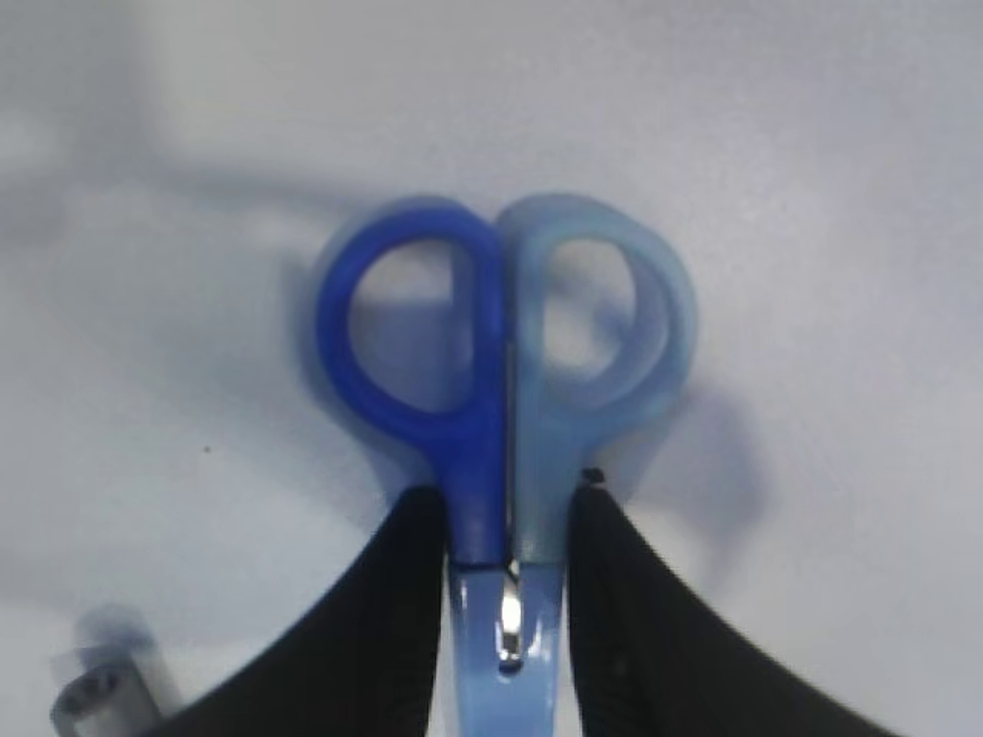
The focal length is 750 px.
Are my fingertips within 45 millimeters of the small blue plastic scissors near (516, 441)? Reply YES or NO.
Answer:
YES
